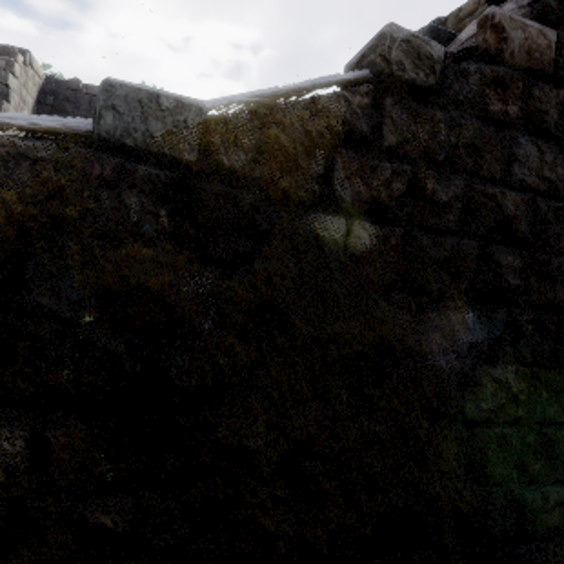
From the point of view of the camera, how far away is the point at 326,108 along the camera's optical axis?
11.8 feet

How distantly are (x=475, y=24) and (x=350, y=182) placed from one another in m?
1.69

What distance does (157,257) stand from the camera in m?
3.34

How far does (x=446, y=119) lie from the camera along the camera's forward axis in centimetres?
377

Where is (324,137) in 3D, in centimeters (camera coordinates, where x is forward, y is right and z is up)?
(356, 28, 89)

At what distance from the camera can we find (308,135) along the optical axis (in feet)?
11.6

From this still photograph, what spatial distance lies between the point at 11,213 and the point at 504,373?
312cm

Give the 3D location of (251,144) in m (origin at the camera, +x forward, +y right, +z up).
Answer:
(3.46, -0.15, 0.80)

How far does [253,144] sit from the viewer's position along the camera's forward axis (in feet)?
11.4

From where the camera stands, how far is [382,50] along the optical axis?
11.9ft

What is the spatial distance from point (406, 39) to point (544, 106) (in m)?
1.18

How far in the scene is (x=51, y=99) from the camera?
2146cm

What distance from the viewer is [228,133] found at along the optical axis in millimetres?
3436

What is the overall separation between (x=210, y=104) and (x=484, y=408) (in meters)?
2.67

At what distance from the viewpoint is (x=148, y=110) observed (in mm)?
3340

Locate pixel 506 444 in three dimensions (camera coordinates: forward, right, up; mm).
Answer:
(3841, 1568, -1132)
